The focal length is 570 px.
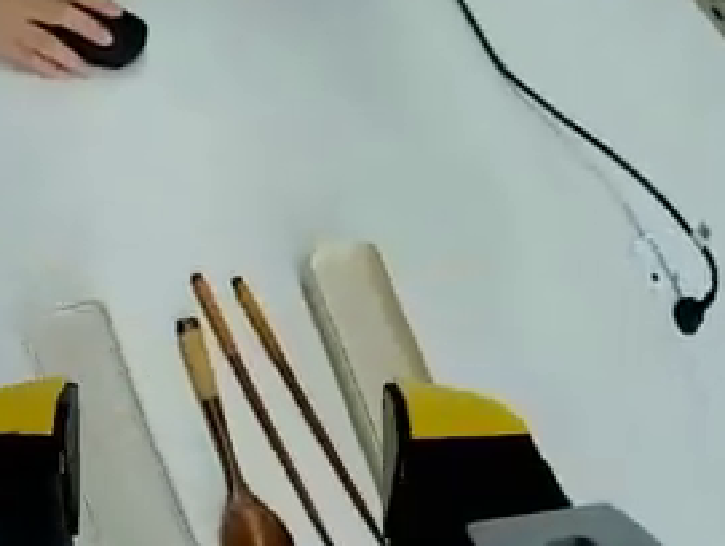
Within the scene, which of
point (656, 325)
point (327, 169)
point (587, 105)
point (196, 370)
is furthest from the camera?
point (587, 105)

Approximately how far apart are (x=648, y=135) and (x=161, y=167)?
0.547m

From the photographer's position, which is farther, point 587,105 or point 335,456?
point 587,105

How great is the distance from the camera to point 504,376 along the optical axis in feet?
1.368

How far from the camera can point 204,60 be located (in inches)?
17.90

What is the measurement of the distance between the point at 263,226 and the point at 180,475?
0.185m

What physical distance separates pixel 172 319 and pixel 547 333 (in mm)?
287

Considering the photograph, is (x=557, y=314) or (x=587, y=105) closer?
(x=557, y=314)

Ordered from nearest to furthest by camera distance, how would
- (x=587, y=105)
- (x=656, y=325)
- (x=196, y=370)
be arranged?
(x=196, y=370), (x=656, y=325), (x=587, y=105)

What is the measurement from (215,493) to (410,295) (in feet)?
0.639

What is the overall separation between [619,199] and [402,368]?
1.020 feet

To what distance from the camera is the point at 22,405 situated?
8.6 cm

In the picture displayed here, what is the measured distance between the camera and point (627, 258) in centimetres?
50.9

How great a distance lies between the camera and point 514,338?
433mm

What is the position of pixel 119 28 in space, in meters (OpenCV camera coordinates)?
(-0.201, -0.203, 0.409)

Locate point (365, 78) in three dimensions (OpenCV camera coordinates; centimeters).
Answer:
(0.6, -17.6, 50.0)

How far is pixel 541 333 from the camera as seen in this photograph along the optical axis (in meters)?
0.443

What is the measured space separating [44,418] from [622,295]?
19.58 inches

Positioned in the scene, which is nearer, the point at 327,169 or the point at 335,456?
the point at 335,456

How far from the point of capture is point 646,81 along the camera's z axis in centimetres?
66.4

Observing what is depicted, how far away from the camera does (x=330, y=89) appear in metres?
0.481

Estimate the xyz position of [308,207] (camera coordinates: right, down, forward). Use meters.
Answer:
(-0.040, -0.050, 0.424)

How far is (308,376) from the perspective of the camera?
0.371 m
